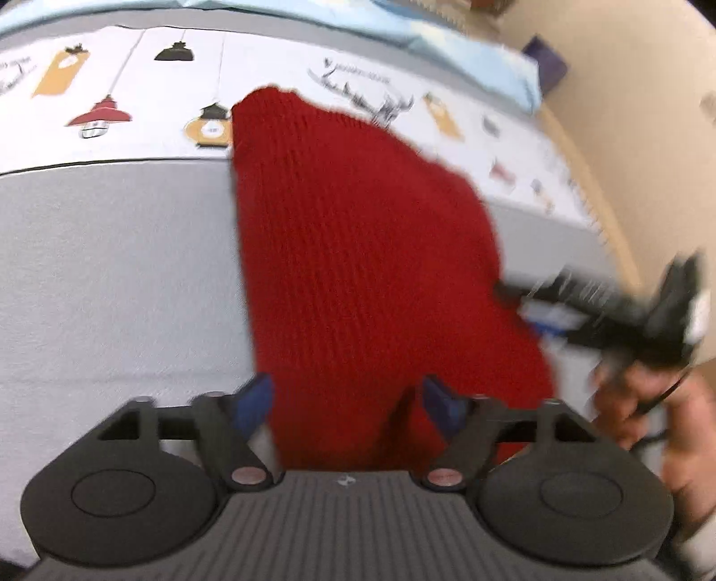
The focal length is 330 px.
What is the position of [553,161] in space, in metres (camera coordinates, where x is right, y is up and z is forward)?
(0.564, 0.383, 0.745)

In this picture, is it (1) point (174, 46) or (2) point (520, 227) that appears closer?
(1) point (174, 46)

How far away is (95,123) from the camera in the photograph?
0.242 metres

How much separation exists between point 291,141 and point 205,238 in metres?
0.108

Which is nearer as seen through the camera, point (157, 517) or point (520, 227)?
point (157, 517)

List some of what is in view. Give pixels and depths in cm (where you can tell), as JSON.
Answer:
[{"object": "grey bedspread", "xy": [117, 277], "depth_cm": 21.4}, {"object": "beige wall", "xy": [636, 134]}, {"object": "small red knitted garment", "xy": [358, 250]}]

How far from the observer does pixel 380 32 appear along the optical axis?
0.567 m

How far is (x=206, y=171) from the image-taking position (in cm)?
28.4

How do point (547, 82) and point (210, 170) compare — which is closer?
point (210, 170)

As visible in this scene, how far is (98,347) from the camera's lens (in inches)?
7.52

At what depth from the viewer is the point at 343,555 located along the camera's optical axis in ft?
0.135

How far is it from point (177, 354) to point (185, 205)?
13.2 cm

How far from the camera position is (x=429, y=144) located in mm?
464

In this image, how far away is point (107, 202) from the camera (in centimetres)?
22.7

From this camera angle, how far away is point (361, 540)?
0.045 meters

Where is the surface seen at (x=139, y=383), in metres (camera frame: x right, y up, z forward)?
(-0.148, -0.059, 0.198)

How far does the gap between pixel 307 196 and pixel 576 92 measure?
5.006 ft
